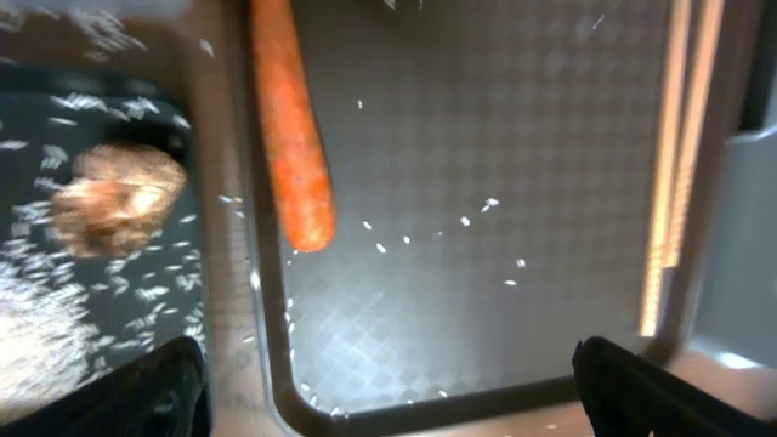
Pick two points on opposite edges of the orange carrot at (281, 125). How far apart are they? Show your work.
Actual size ≈ 2.5 cm
Opposite edges: (262, 129), (314, 120)
Size in pixels = √((314 - 262)² + (129 - 120)²) = 53 px
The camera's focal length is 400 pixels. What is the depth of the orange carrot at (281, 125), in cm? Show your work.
Distance = focal length · actual size / size in pixels = 400 · 2.5 / 53 = 18.9 cm
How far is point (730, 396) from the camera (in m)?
0.342
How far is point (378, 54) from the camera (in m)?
0.206
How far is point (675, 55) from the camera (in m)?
0.244
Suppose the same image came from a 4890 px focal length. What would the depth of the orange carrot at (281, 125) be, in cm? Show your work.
Distance = focal length · actual size / size in pixels = 4890 · 2.5 / 53 = 230.7 cm
